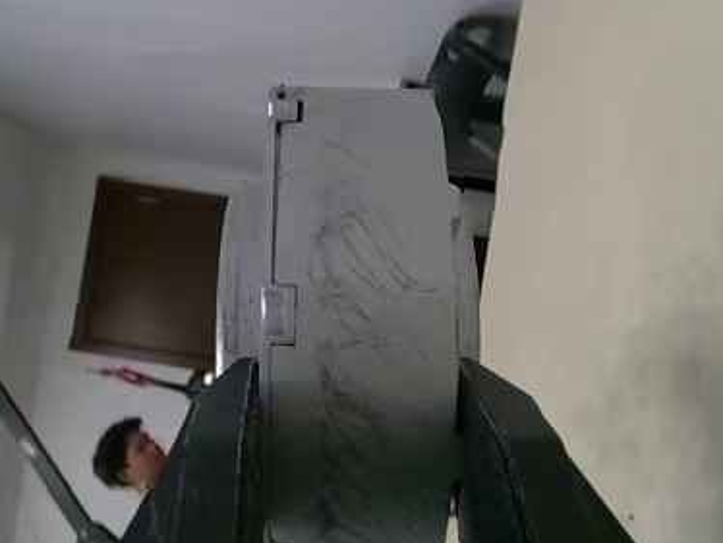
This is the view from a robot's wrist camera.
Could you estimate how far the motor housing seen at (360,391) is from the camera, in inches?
Roughly 3.7 inches from the viewpoint.
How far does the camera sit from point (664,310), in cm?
Its depth is about 31.4 centimetres.
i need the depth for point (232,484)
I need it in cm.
Depth: 7.3 centimetres.
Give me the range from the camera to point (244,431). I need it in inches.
It's 3.1 inches away.
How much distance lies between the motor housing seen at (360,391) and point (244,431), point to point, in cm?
It's about 1.9 centimetres.
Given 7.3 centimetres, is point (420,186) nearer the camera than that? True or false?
False
